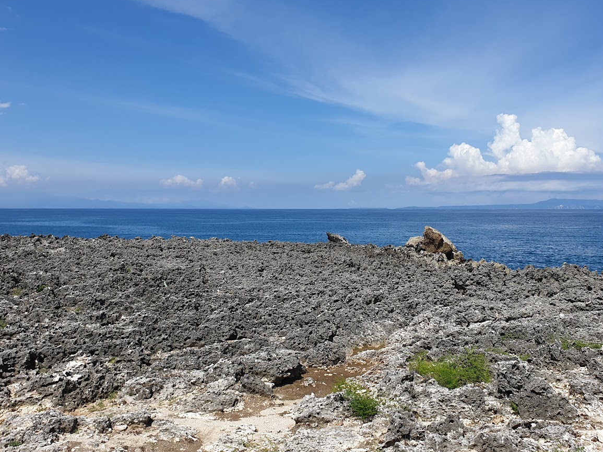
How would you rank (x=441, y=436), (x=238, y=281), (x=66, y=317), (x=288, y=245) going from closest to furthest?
(x=441, y=436)
(x=66, y=317)
(x=238, y=281)
(x=288, y=245)

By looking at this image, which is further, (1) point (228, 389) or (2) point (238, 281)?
(2) point (238, 281)

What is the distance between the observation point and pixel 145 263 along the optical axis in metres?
28.2

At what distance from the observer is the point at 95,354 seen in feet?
48.6

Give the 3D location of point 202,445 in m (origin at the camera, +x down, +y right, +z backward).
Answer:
(4.60, -2.04, -9.84)

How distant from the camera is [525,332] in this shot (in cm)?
1444

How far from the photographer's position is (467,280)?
932 inches

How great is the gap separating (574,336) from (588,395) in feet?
13.1

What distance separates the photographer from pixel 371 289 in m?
22.5

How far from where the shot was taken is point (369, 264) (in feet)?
94.3

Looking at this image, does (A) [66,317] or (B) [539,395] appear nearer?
(B) [539,395]

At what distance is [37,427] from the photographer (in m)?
10.0

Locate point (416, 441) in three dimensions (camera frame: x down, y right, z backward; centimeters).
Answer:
(441, 237, -926)

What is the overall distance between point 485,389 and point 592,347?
14.0 ft

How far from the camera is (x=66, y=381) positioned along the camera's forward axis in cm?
1211

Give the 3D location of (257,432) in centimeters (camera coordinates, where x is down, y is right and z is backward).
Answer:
(460, -96, -1038)

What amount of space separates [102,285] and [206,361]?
1038cm

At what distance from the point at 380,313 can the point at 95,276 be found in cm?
1482

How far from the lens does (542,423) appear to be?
9.34 metres

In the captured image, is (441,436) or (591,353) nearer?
(441,436)

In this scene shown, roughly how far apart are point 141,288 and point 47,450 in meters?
13.0

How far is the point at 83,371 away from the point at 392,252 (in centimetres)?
2463

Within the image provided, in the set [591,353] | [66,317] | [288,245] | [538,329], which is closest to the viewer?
[591,353]
